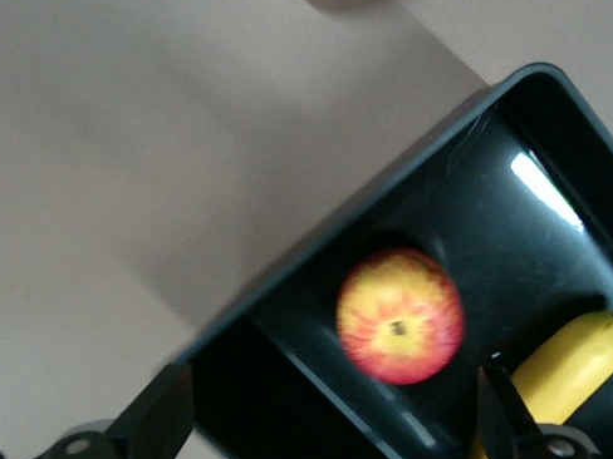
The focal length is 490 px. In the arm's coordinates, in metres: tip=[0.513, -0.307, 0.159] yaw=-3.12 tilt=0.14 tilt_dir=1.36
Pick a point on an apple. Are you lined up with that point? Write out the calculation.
Apple: at (400, 305)
Going straight down, the gripper lands at: (352, 279)
Offset right in the image: about 0.026 m
Offset up in the image: about -0.010 m
Image right, in the arm's axes = (cos(yaw), sin(yaw)) = (cos(-3.12), sin(-3.12)) = (-1.000, -0.022)
Image up, in the arm's axes = (-sin(yaw), cos(yaw)) = (0.022, -1.000)
Move = offset right * image right + offset up * image up = 0.026 * (-1.000, -0.022) + (-0.010) * (0.022, -1.000) = (-0.026, 0.009) m
Target = tip + move = (0.513, -0.307) + (-0.026, 0.009) = (0.487, -0.298) m
Length of the move = sqrt((-0.026)^2 + 0.009^2) = 0.028 m
Lined up (within 0.02 m)? 0.028 >= 0.02, so no
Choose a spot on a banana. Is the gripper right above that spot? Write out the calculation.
Banana: at (572, 364)
Going straight down, the gripper lands at: (352, 279)
Offset right in the image: about 0.132 m
Offset up in the image: about -0.065 m
Image right, in the arm's axes = (cos(yaw), sin(yaw)) = (cos(-3.12), sin(-3.12)) = (-1.000, -0.022)
Image up, in the arm's axes = (-sin(yaw), cos(yaw)) = (0.022, -1.000)
Move = offset right * image right + offset up * image up = 0.132 * (-1.000, -0.022) + (-0.065) * (0.022, -1.000) = (-0.133, 0.062) m
Target = tip + move = (0.513, -0.307) + (-0.133, 0.062) = (0.380, -0.245) m
Length of the move = sqrt((-0.133)^2 + 0.062^2) = 0.147 m
Lined up (within 0.02 m)? 0.147 >= 0.02, so no
